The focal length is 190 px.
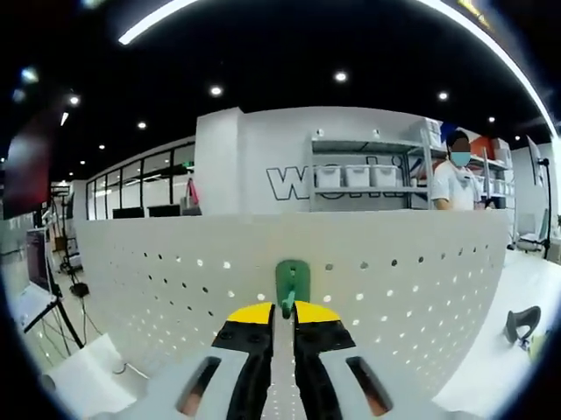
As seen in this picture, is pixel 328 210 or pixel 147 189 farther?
pixel 147 189

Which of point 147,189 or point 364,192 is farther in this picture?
point 147,189

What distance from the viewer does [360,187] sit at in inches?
73.89

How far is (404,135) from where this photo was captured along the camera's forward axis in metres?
2.223

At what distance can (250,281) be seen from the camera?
136 mm

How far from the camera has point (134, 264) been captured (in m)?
0.158

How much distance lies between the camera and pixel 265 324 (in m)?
0.076

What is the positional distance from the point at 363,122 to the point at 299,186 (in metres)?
1.404

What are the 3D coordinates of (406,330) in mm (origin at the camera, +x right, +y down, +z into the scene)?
(115, 107, 121)

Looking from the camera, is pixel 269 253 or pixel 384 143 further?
pixel 384 143

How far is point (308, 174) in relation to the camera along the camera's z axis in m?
2.468

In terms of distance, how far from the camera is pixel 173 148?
3.189m

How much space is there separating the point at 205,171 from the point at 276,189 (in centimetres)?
105.2

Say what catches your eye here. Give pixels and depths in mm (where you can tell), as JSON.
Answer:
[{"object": "green hook", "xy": [292, 284], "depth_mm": 129}, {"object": "person", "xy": [456, 180]}]

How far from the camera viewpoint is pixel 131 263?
0.523 feet

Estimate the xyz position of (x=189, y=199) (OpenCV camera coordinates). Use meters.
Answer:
(-1.301, -0.240, 2.332)

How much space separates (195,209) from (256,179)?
0.951 metres

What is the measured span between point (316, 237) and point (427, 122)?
284.6cm
